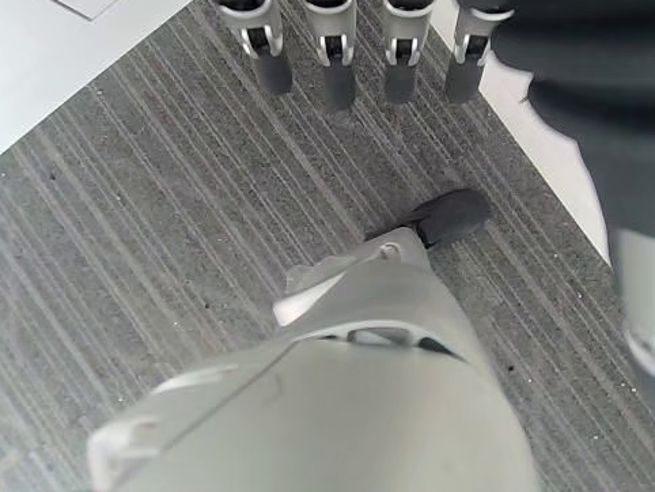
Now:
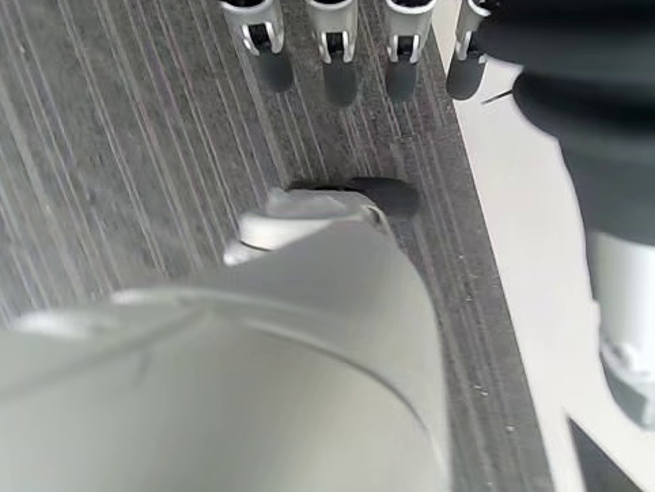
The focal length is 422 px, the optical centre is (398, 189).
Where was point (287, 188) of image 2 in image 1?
[362, 241]
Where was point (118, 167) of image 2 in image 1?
[219, 270]
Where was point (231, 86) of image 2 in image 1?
[286, 167]
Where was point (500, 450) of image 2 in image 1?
out of view
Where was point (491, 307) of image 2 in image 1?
[605, 298]
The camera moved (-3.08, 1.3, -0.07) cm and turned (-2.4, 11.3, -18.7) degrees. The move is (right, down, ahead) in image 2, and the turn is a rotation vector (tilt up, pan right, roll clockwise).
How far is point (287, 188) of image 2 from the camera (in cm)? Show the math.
Same point in image 1: (362, 241)
Lens distortion: small
With the camera's turn undone = (362, 241) rotated by (2.4, -11.3, 18.7) degrees = (265, 197)
Disparity in x = 265 − 287 = -22 px
Pixels from centre = 265 − 398 = -133 px
Depth = (focal length × move right − pixels from centre × move ahead) ÷ disparity = (422 × (-3.08) − (-133) × (-0.07)) ÷ (-22) = (-1299.76 − 9.31) ÷ (-22) = -1309.07 ÷ (-22) = 59.5 cm
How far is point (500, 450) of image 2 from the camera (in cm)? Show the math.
Same point in image 1: out of view, so can't triangulate
Depth ≈ 65.2 cm
